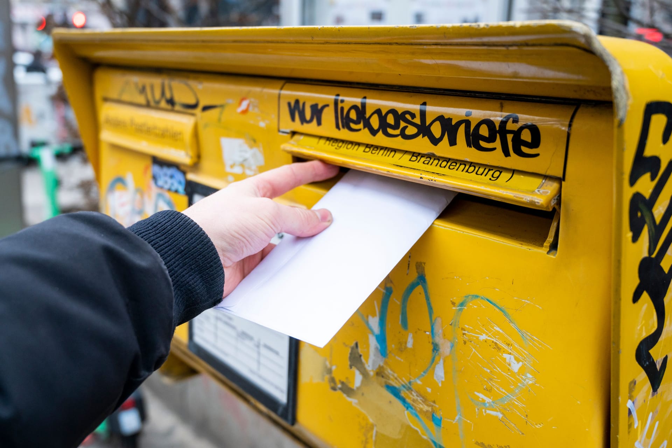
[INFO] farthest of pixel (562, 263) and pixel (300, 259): pixel (300, 259)
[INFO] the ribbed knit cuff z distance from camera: 0.469 m
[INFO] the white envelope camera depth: 0.492 m
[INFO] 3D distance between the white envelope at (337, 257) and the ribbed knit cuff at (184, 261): 0.108 m
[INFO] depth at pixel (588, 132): 0.404 m
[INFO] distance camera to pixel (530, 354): 0.447 m
